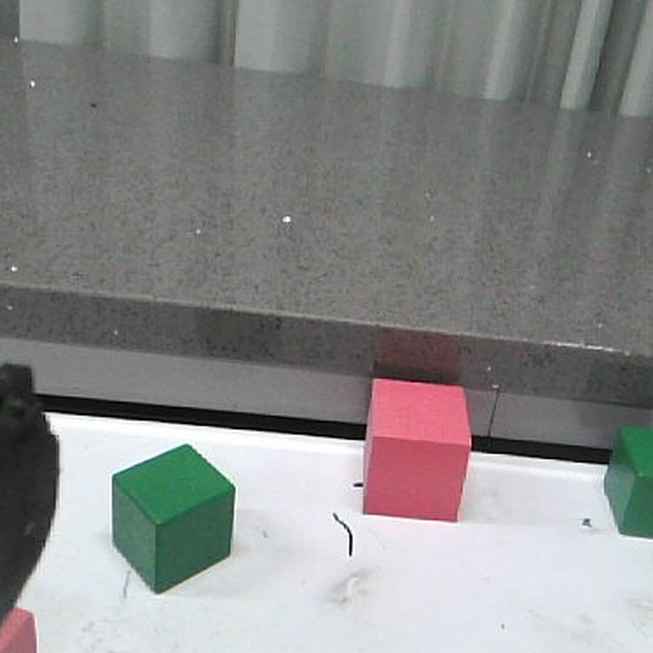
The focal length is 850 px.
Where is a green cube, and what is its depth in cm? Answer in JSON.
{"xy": [170, 503], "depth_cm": 44.9}
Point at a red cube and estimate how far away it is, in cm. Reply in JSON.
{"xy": [419, 430], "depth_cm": 51.0}
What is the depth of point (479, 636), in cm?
45.8
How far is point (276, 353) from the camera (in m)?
0.563
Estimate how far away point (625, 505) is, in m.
0.532
